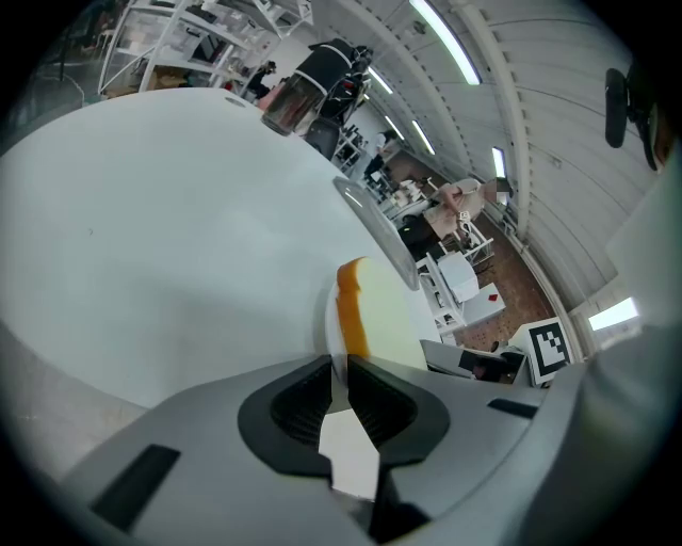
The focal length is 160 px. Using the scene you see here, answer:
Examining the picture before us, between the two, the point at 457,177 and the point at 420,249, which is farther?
the point at 457,177

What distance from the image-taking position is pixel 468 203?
130.4cm

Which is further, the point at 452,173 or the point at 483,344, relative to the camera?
the point at 452,173

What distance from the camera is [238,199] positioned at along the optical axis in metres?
0.136

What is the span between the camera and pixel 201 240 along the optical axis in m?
0.094

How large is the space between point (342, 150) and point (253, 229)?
648.1cm

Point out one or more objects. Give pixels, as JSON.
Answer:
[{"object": "bread", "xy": [385, 319]}, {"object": "plate", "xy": [333, 319]}]

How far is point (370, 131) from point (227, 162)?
22.308ft

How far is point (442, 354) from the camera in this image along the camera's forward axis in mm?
148

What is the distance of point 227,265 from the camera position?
103 mm

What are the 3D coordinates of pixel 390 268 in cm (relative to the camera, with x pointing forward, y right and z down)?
(34.8, 11.2, -1.2)

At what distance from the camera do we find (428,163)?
14.380ft

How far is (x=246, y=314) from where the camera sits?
0.098 meters

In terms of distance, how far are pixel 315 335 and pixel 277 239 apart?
9.7 cm

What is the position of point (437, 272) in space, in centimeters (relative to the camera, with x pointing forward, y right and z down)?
(133.8, 88.5, -1.2)

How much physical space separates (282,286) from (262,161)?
0.658 ft

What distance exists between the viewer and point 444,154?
11.750 feet

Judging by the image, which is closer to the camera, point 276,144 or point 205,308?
point 205,308
